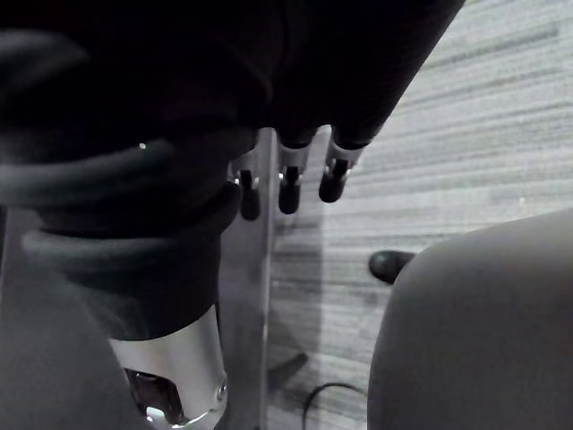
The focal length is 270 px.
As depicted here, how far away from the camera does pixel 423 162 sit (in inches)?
21.83

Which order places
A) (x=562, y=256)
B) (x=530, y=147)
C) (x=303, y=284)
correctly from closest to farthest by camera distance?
(x=562, y=256)
(x=530, y=147)
(x=303, y=284)

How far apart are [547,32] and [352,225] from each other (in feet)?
1.602

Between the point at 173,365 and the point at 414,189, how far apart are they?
58.1 centimetres

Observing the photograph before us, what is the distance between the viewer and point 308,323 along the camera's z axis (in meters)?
0.634

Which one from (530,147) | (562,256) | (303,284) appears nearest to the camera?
(562,256)

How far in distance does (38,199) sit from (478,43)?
2.346 ft

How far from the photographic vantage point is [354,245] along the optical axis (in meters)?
0.605

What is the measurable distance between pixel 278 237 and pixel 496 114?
1.675 feet

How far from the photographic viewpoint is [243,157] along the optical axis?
14.0 centimetres

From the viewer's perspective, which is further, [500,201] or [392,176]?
[392,176]

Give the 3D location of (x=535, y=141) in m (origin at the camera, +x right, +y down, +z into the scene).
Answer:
(0.454, -0.142, 0.467)

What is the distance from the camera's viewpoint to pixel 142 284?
2.44 inches

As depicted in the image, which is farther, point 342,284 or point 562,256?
point 342,284

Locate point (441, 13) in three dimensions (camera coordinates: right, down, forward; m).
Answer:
(0.038, -0.049, 0.062)

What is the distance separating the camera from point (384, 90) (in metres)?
0.085

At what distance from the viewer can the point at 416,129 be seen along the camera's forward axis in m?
0.563

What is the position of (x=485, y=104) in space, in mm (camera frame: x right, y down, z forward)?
(391, -224, 505)

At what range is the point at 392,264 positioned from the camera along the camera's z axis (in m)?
0.548

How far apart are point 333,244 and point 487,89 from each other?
1.382 ft

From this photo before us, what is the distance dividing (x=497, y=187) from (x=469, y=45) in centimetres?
28.4

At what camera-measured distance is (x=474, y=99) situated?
513mm
